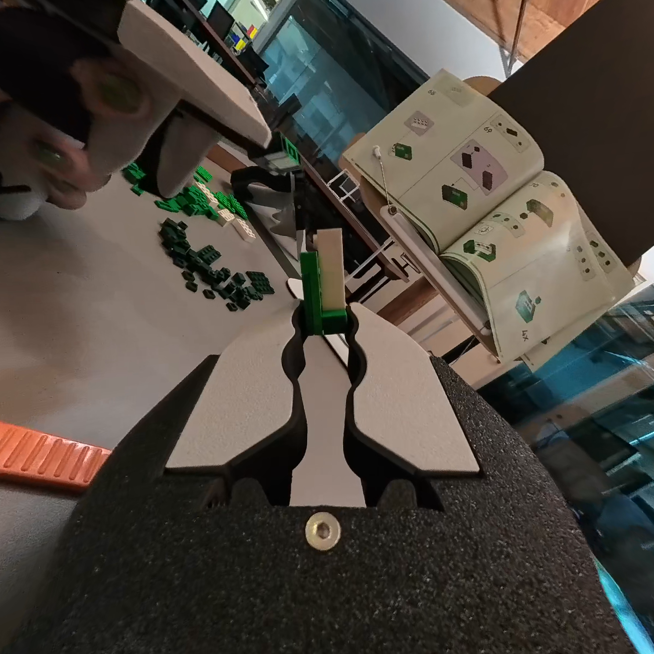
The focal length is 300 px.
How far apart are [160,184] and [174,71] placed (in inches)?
2.89

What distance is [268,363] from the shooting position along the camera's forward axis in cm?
9.0

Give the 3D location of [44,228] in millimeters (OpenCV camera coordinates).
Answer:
(-162, -56, 169)

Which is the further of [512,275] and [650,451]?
[650,451]

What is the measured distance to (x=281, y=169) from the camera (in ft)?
0.497

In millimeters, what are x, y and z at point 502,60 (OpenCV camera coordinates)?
(1936, -2938, 3268)

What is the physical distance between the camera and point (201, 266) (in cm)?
25.6

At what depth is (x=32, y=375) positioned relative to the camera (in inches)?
4.72

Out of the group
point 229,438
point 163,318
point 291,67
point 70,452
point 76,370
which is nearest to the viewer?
point 229,438

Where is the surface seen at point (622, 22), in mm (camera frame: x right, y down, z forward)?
(373, -385, 375)

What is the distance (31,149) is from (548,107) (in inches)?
20.53

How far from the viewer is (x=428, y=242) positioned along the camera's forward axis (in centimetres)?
37.4

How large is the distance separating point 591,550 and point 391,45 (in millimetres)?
5788

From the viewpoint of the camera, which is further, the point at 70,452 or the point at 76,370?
the point at 76,370

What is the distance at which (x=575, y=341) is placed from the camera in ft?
10.749

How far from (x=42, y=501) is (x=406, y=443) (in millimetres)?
123

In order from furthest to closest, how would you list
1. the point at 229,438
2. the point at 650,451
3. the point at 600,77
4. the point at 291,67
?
the point at 291,67
the point at 650,451
the point at 600,77
the point at 229,438

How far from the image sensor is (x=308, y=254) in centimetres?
11.0

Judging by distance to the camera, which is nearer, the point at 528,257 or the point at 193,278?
the point at 193,278

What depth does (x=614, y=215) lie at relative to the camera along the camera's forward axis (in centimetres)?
37.5

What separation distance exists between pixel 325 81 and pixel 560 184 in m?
5.222

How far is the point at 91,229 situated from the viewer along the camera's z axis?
0.647 ft

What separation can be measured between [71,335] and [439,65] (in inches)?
192.37
